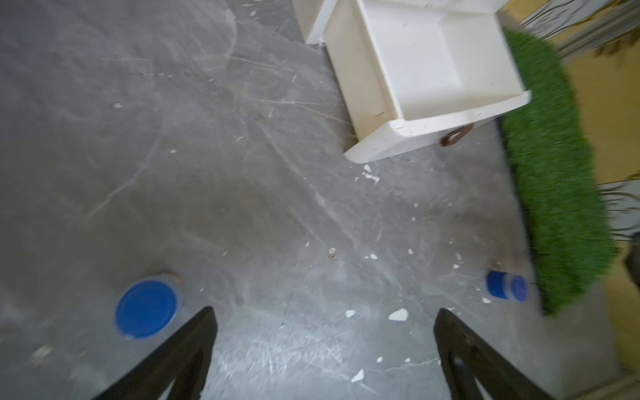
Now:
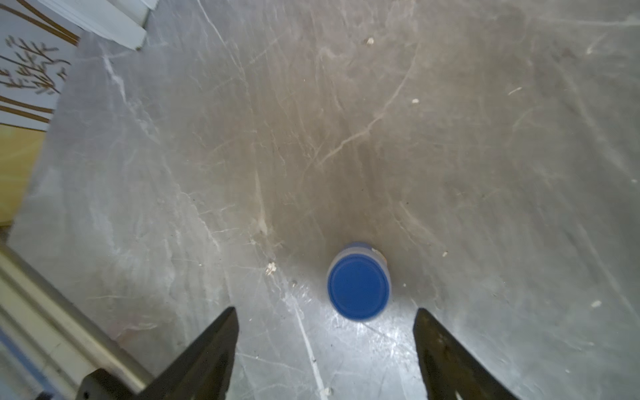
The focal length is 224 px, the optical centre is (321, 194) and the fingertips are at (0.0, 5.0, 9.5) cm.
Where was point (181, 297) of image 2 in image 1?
out of view
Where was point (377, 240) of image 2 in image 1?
[168, 265]
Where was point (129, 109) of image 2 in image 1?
out of view
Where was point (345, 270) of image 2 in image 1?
[134, 298]
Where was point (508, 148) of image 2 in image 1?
[244, 173]
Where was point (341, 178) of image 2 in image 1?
[116, 227]
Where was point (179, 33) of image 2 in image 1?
out of view
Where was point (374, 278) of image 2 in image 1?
[164, 296]
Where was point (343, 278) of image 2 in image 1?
[132, 303]
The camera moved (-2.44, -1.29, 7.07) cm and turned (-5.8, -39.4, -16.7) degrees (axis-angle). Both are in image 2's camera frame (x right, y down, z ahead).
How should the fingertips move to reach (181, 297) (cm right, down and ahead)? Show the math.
Match in image 1: out of view, so can't triangulate
Estimated depth ≈ 18.0 cm
Right of the camera ≈ -11.3 cm
Down from the camera ≈ 7.8 cm
Offset = (right, down, depth) - fingertips = (-11.3, 7.8, 18.0) - (0.0, 5.0, 9.5) = (-11.3, 2.8, 8.5) cm
Is that point where the fingertips would close? no
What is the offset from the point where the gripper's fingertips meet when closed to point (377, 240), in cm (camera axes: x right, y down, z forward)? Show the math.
Match in image 1: (168, 265)
Lens distortion: small
With the camera's turn undone = (168, 265) rotated by (5.8, 39.4, 16.7) degrees = (332, 212)
Parallax in x = 332 - 377 = -45 px
Pixels from centre = 332 - 321 = 11 px
Depth = (focal length · move right - pixels from centre · move ahead) / parallax = (224 · (-2.44) - 11 · 7.07) / (-45) = (-546.56 - 77.77) / (-45) = -624.33 / (-45) = 13.9 cm
Right of the camera ≈ 3.5 cm
Down from the camera ≈ 2.7 cm
Offset = (right, down, depth) - fingertips = (3.5, 2.7, 13.9) - (0.0, 5.0, 9.5) = (3.5, -2.3, 4.4) cm
Is that point where the fingertips would close? no
